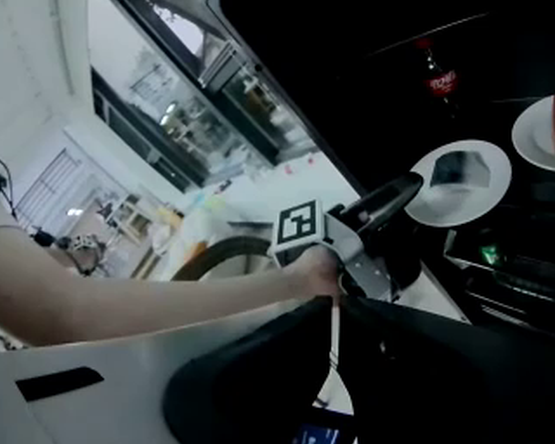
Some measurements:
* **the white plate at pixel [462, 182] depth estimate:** 26 centimeters
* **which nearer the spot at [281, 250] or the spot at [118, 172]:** the spot at [281, 250]
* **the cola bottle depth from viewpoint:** 30 centimeters
